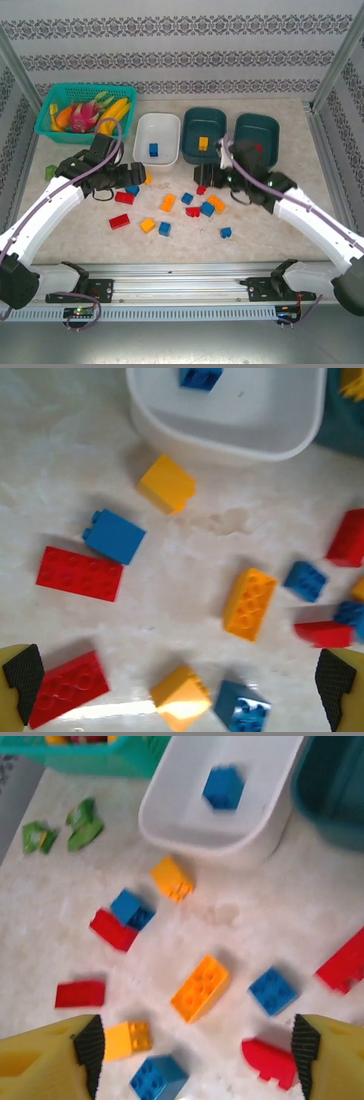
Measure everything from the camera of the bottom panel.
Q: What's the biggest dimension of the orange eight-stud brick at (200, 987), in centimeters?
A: 6.6 centimeters.
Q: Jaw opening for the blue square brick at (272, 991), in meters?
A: 0.034 meters.
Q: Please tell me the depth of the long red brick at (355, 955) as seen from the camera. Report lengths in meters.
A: 0.240 meters.
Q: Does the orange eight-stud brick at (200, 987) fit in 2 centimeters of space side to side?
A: No.
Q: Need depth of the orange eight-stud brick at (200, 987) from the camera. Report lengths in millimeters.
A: 310 millimeters.
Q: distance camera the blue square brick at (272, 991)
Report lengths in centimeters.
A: 27.3 centimeters.
